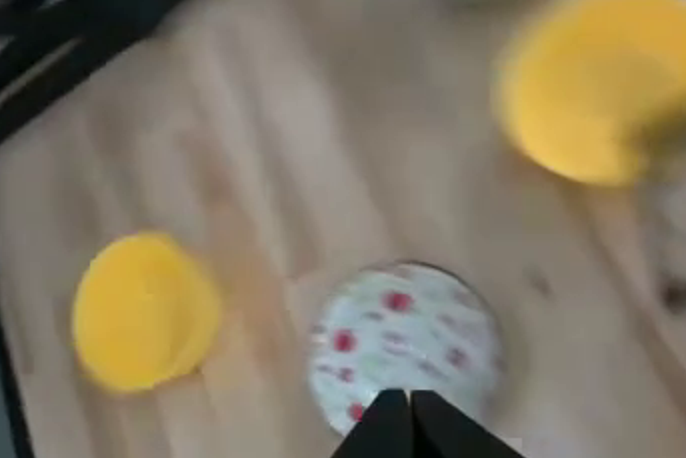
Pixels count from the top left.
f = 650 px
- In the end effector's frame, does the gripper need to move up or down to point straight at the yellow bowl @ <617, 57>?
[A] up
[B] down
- [A]
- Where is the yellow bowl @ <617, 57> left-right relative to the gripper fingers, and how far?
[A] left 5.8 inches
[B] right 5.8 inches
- [B]
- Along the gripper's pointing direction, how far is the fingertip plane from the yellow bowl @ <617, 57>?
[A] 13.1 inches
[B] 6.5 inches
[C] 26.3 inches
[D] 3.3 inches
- [A]
